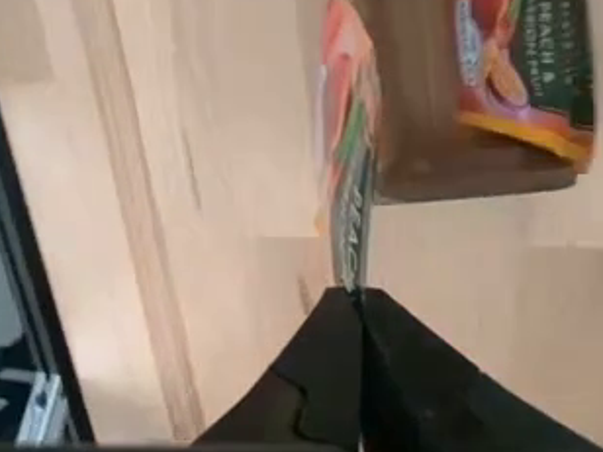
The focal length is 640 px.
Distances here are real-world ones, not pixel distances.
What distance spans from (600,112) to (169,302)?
0.781 feet

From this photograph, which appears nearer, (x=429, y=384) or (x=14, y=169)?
(x=429, y=384)

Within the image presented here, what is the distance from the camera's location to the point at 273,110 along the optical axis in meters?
0.29

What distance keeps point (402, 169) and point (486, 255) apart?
0.237 feet

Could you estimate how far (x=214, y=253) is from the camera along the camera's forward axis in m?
0.34

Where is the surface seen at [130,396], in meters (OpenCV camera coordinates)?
(-0.109, 0.108, 0.400)

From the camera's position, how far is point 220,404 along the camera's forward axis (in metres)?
0.38

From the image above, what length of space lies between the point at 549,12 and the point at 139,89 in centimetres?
19.6

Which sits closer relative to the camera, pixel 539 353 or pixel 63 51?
pixel 539 353

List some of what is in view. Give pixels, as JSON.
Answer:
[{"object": "orange-red packet", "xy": [349, 141]}]

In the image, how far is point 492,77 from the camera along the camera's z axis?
214mm

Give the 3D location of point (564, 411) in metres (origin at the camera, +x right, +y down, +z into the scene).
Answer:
(0.124, 0.088, 0.300)

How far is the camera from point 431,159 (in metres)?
0.24

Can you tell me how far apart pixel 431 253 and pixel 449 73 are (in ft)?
0.28

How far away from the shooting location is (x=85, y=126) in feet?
1.09

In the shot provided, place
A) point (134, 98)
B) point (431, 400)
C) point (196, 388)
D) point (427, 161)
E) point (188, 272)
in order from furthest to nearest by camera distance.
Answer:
point (196, 388) → point (188, 272) → point (134, 98) → point (427, 161) → point (431, 400)

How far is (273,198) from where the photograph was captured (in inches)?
12.21

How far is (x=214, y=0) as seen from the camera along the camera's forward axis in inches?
11.11
